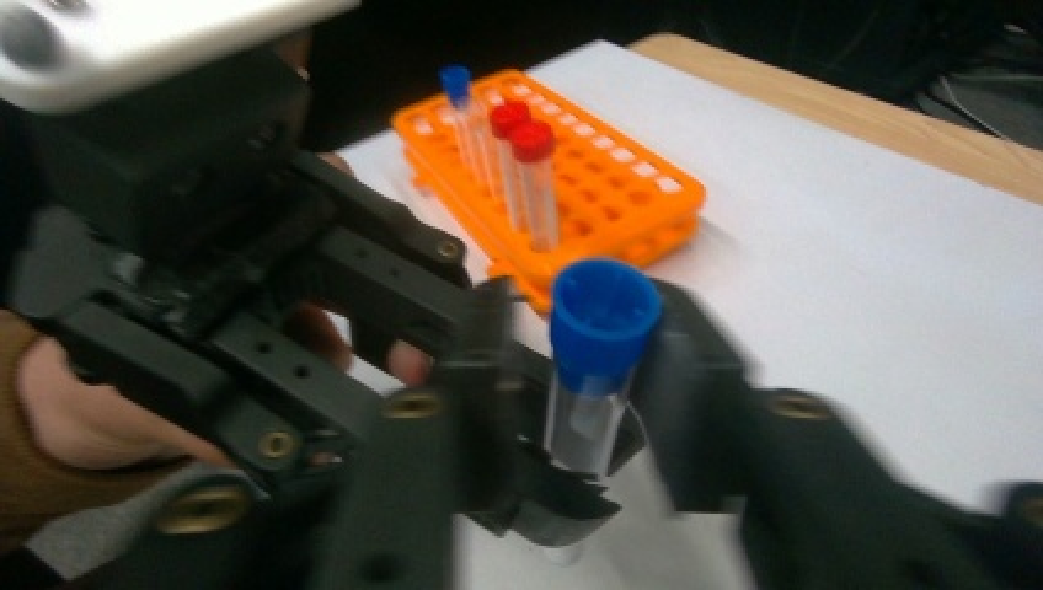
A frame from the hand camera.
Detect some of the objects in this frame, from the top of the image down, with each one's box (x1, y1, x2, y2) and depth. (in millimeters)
- orange test tube rack: [391, 71, 706, 312], 321 mm
- red-capped test tube: [490, 101, 531, 231], 256 mm
- red-capped test tube: [509, 120, 558, 251], 243 mm

